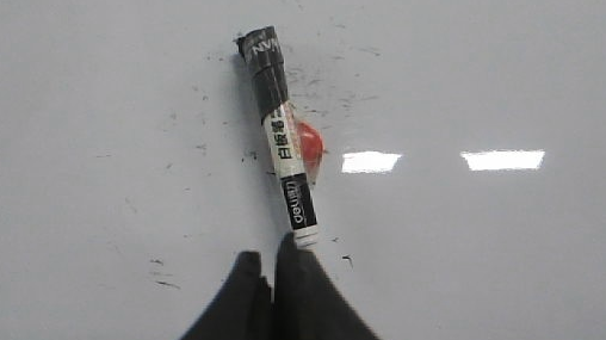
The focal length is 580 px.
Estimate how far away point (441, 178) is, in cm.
32.3
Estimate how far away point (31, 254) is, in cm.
32.8
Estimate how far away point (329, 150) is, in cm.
32.6
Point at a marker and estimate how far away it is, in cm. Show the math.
Position in the image: (258, 48)
Edges: (254, 31), (316, 241)
Apparent size = sqrt((316 - 254)**2 + (241 - 31)**2) = 219 px
Real size ~ 11.5 cm
Distance = focal length * real size / apparent size = 580 * 11.5 / 219 = 30.5 cm
